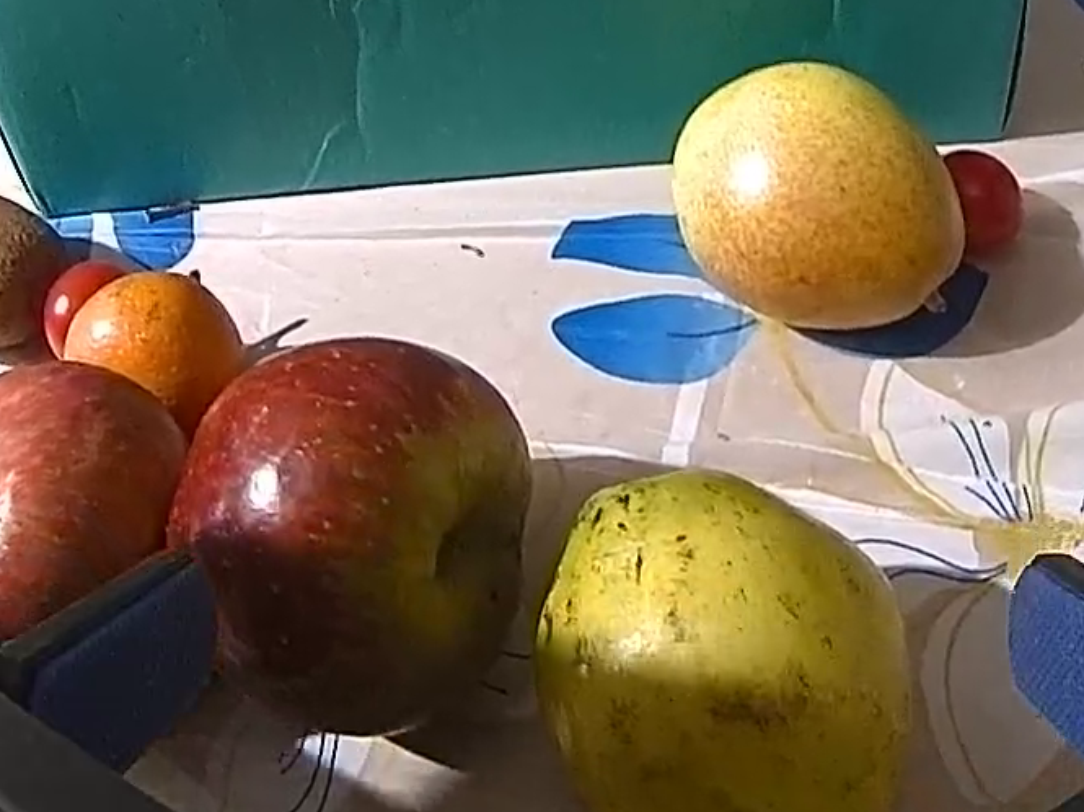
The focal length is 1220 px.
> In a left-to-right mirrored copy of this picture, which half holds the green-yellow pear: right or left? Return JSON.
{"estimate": "left"}
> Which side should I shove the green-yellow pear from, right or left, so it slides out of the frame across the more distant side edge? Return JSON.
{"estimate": "right"}
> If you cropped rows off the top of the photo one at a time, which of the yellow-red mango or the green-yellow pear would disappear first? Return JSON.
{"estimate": "the yellow-red mango"}
